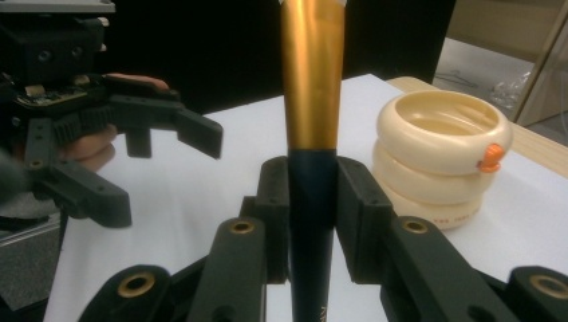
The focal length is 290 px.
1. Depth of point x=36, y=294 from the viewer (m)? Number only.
0.853
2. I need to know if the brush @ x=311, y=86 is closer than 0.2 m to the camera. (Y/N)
Y
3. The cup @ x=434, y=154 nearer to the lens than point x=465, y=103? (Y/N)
Y
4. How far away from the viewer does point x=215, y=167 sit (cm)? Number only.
36.1
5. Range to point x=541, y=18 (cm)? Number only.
128.0
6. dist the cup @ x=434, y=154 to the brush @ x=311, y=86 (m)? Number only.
0.173
